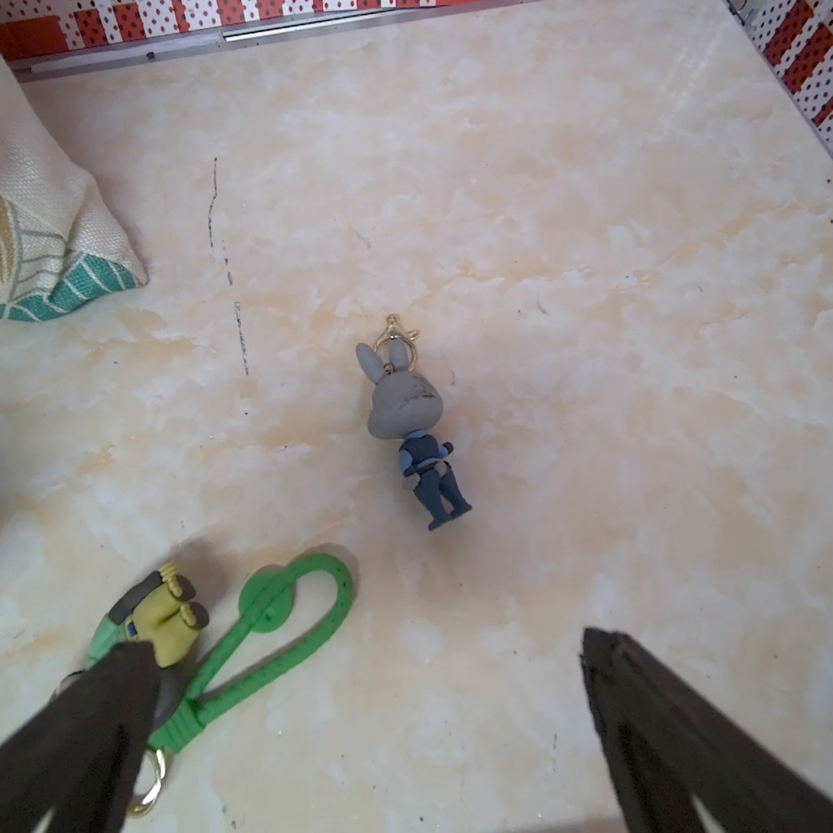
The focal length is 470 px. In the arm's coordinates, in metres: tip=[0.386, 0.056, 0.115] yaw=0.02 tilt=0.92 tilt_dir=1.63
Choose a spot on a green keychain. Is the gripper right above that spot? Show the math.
Green keychain: pixel (294, 612)
Going straight down, the gripper lands at: (382, 666)
Offset right in the image ≈ -0.037 m
Offset up in the image ≈ 0.019 m
Image right, in the arm's axes = (cos(yaw), sin(yaw)) = (cos(0.02), sin(0.02)) = (1.000, 0.020)
Image up, in the arm's axes = (-sin(yaw), cos(yaw)) = (-0.020, 1.000)
Move = offset right × image right + offset up × image up = -0.037 × (1.000, 0.020) + 0.019 × (-0.020, 1.000) = (-0.037, 0.018) m
Target = tip + move = (0.386, 0.056) + (-0.037, 0.018) = (0.349, 0.074) m
Length of the move = √((-0.037)² + 0.018²) = 0.041 m
Lined up (within 0.02 m)? 0.041 ≥ 0.02, so no
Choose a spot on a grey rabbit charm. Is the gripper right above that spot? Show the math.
Grey rabbit charm: pixel (405, 418)
Going straight down, the gripper lands at: (382, 666)
Offset right in the image ≈ 0.012 m
Offset up in the image ≈ 0.089 m
Image right, in the arm's axes = (cos(yaw), sin(yaw)) = (cos(0.02), sin(0.02)) = (1.000, 0.020)
Image up, in the arm's axes = (-sin(yaw), cos(yaw)) = (-0.020, 1.000)
Move = offset right × image right + offset up × image up = 0.012 × (1.000, 0.020) + 0.089 × (-0.020, 1.000) = (0.010, 0.089) m
Target = tip + move = (0.386, 0.056) + (0.010, 0.089) = (0.396, 0.145) m
Length of the move = √(0.010² + 0.089²) = 0.090 m
Lined up (within 0.02 m)? 0.090 ≥ 0.02, so no
